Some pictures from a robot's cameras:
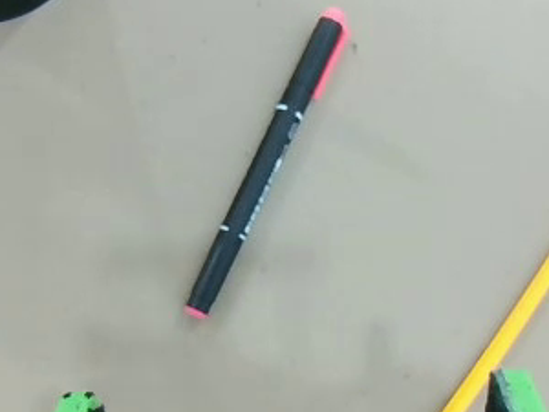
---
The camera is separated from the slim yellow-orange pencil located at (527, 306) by 25.5 centimeters.
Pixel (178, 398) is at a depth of 23.7 centimeters.
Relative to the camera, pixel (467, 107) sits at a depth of 26.8 centimeters.
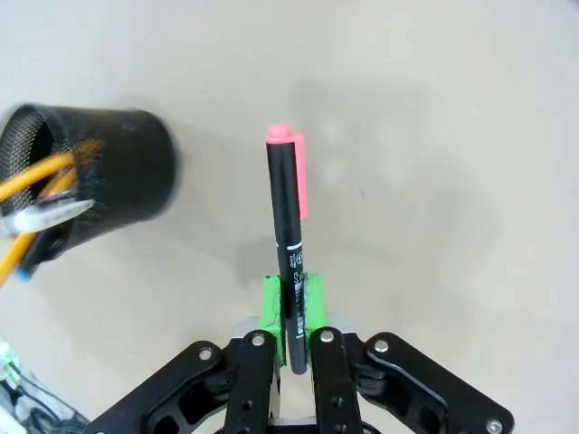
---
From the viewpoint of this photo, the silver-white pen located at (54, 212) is 10.2 centimeters away.
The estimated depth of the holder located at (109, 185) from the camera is 14.1 centimeters.
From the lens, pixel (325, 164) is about 19.2 centimeters away.
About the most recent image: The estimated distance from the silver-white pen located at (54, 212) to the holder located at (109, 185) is 4.2 centimeters.
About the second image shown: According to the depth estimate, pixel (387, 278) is 20.1 centimeters from the camera.
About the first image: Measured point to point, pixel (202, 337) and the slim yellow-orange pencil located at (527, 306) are 13.1 centimeters apart.
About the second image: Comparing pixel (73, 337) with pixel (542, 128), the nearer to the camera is pixel (542, 128).
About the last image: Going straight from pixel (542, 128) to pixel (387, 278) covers 14.4 centimeters.
